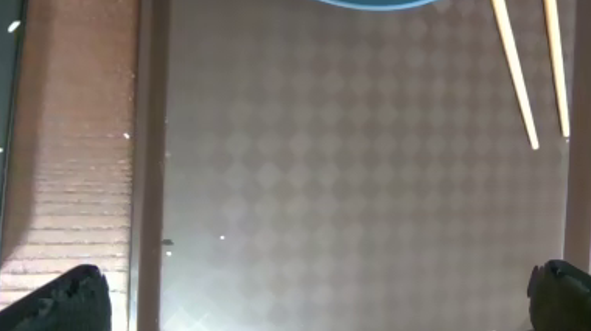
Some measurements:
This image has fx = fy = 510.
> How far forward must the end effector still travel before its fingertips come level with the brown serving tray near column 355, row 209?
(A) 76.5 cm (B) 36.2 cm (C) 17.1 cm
C
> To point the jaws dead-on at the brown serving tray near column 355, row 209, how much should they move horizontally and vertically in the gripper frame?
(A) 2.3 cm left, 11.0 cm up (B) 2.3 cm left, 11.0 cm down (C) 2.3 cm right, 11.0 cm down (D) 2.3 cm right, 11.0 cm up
C
